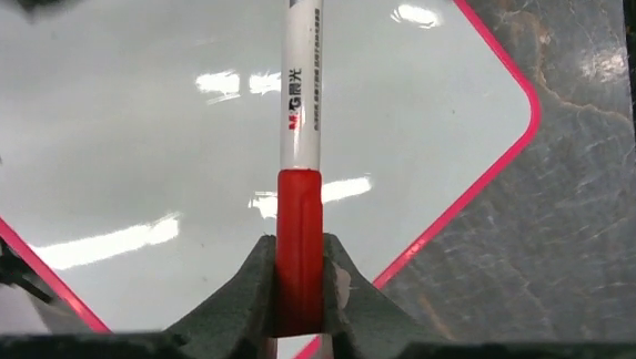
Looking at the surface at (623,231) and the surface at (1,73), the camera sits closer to the surface at (1,73).
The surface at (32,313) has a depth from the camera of six hundred fifty-two millimetres.
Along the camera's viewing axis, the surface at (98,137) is two hundred forty-six millimetres out.
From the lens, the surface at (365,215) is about two hundred seventy-four millimetres away.
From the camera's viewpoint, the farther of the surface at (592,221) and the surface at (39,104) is the surface at (592,221).
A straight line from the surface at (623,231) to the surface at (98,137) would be three hundred forty-five millimetres long.
